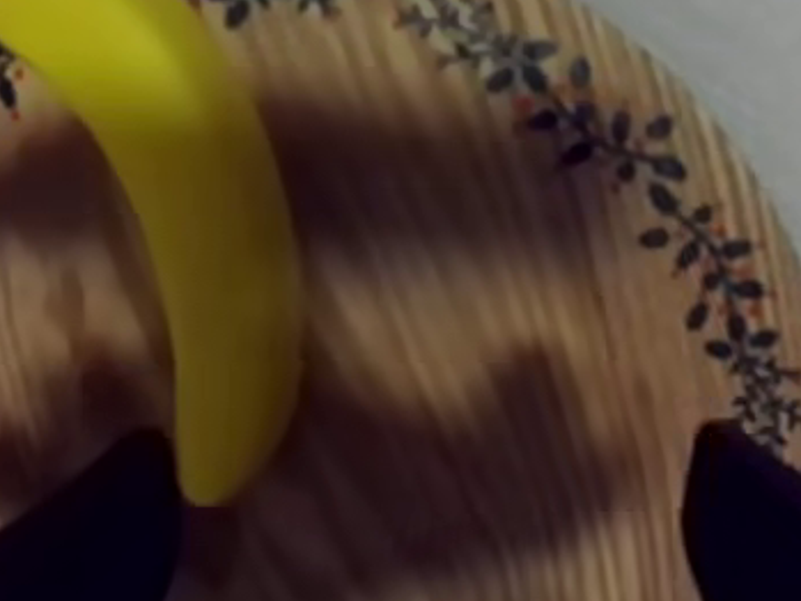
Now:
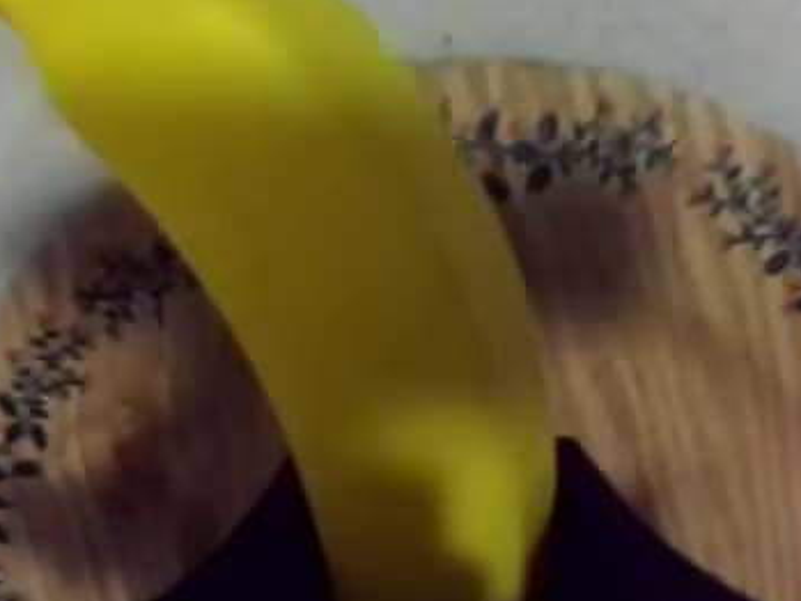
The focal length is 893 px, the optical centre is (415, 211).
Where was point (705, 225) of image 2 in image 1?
[416, 46]
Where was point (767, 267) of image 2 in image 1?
[490, 85]
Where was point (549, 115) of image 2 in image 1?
out of view
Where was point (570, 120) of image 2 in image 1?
out of view
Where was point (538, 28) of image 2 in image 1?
out of view
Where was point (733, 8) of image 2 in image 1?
out of view
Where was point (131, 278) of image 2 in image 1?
out of view
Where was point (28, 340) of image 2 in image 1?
out of view
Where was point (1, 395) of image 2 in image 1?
out of view
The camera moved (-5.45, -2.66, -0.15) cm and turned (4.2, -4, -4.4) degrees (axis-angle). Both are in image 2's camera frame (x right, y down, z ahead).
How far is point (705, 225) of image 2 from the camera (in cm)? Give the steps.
Same point in image 1: (416, 46)
Lens distortion: too large to triangulate
Estimated depth ≈ 21.1 cm
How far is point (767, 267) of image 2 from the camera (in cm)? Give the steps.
Same point in image 1: (490, 85)
Lens distortion: too large to triangulate
Estimated depth ≈ 21.1 cm
